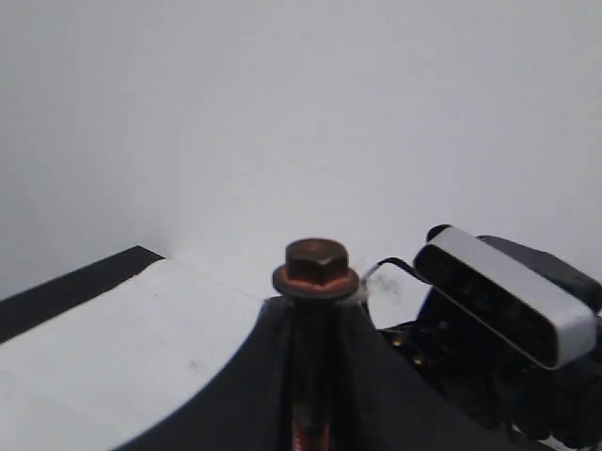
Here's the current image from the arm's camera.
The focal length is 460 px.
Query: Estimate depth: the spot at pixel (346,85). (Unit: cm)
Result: Estimated at 62.9 centimetres.
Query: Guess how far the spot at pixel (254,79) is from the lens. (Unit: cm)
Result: Approximately 67.1 centimetres.
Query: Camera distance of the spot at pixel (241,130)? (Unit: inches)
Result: Maybe 27.9 inches.
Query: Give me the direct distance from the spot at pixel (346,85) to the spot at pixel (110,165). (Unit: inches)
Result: It comes to 17.4 inches.
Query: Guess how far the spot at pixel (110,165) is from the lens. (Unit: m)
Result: 0.812 metres or so.
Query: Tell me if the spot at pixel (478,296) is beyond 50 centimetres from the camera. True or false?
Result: false
